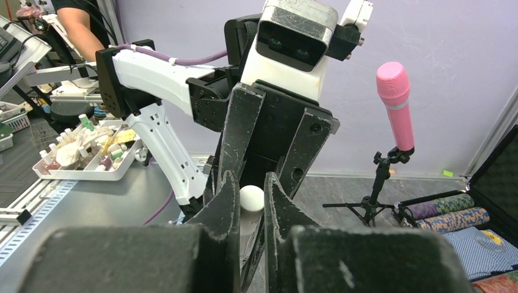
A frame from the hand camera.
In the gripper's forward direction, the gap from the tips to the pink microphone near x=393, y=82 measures 0.23 m.
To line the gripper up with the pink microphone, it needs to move 0.19 m right.
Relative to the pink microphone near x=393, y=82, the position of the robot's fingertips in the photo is lower.
